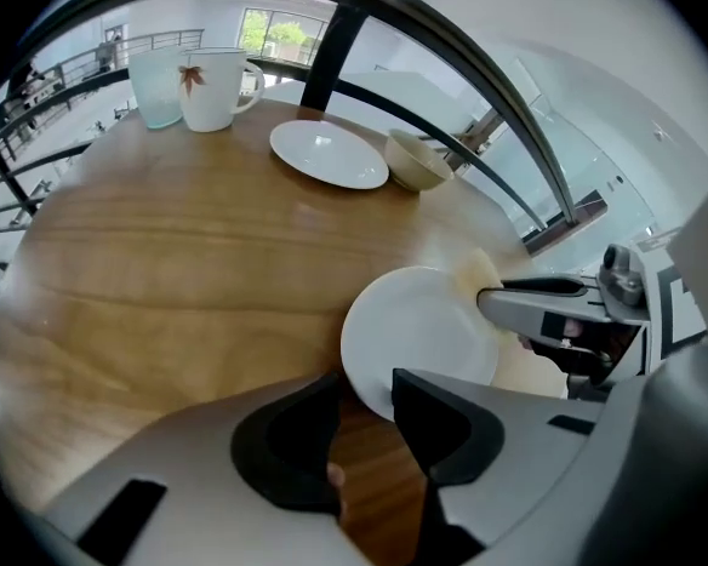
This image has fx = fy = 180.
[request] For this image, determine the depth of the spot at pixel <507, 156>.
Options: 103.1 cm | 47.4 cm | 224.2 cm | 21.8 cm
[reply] 224.2 cm
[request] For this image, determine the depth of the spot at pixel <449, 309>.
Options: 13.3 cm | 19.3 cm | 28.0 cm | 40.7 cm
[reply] 13.3 cm
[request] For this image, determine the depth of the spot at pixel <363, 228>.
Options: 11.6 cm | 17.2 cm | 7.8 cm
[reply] 17.2 cm
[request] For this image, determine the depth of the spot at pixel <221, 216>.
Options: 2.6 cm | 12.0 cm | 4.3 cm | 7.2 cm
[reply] 12.0 cm
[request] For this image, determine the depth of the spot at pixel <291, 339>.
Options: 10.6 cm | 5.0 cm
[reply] 10.6 cm
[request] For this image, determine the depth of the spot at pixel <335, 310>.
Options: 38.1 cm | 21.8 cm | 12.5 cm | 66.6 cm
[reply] 12.5 cm
